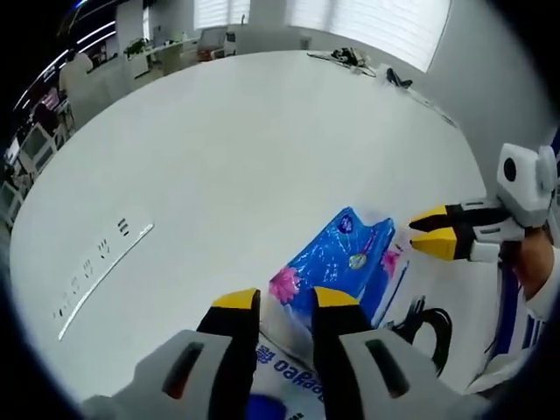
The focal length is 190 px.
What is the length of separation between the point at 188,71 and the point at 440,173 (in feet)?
2.778

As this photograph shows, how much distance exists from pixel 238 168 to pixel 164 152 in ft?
0.416

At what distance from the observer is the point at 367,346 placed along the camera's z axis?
54mm

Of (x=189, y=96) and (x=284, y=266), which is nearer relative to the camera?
(x=284, y=266)

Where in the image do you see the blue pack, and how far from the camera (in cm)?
(337, 262), 16.6 cm

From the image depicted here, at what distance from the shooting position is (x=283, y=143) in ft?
0.858

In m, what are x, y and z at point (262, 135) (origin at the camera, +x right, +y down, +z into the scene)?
(-0.036, -0.112, 0.267)

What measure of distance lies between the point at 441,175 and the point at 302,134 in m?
0.333

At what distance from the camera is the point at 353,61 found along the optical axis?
2.673 feet

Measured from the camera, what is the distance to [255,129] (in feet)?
0.901

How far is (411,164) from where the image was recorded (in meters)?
0.294

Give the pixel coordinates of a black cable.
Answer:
(429,328)

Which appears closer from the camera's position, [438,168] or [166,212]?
[166,212]

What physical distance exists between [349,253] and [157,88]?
65.2cm

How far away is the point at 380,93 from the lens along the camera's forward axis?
54.3 centimetres

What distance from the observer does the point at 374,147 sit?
0.297m

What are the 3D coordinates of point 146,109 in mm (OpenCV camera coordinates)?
(-333, -235, 299)

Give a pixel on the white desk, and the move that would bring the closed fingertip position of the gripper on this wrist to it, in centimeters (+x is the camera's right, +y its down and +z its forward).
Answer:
[245, 149], offset (-5.4, -13.3, 12.1)

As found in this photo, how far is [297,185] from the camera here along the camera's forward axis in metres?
0.221

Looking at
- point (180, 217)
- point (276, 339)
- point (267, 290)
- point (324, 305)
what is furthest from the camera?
point (180, 217)
